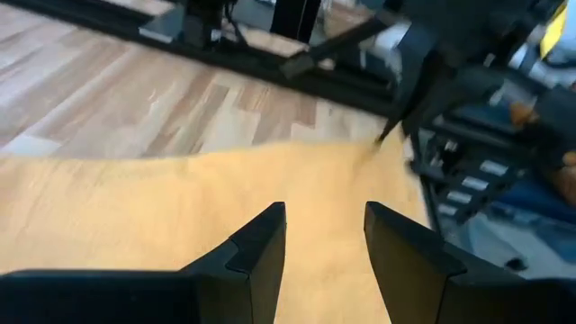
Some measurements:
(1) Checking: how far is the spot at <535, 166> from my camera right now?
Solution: It's about 50.5cm away.
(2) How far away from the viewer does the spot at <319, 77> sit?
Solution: I'd say 51.8cm.
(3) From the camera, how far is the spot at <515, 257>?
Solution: About 126.8cm from the camera.
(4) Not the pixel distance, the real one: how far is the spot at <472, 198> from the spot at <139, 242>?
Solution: ~57.8cm
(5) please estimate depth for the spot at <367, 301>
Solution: Roughly 26.5cm from the viewpoint.
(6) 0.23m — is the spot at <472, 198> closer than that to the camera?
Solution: No.
